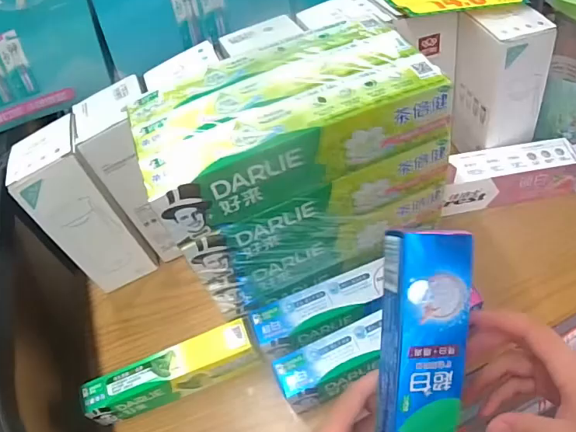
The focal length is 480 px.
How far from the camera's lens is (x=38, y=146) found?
417 mm

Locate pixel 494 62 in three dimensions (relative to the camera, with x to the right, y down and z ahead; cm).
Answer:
(19.6, -15.6, 41.7)

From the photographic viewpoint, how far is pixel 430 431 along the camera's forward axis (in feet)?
0.925

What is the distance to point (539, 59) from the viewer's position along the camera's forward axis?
0.420 m

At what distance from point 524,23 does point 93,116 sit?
1.386 ft

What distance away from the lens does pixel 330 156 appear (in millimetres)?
347

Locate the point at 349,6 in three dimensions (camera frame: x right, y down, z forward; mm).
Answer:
(61, -216, 453)

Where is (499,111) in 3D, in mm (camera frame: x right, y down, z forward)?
(225, -121, 475)

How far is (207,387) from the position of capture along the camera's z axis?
44.8cm

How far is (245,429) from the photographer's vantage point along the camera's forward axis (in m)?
0.417

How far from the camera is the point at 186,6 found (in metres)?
0.485

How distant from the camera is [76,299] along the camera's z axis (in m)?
0.645

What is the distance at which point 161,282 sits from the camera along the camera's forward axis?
553 mm
